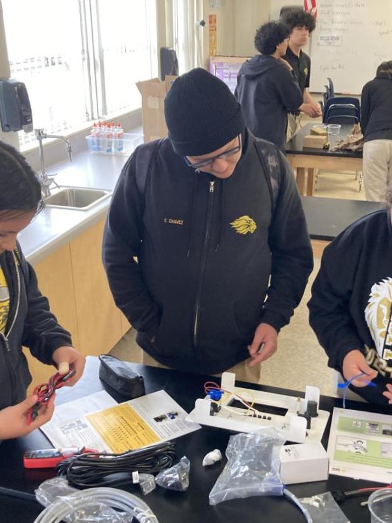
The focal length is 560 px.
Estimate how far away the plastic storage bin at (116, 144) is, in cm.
371.7
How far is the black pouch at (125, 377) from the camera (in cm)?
134.1
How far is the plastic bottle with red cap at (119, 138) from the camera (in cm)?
372.1
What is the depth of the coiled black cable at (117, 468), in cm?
107.6
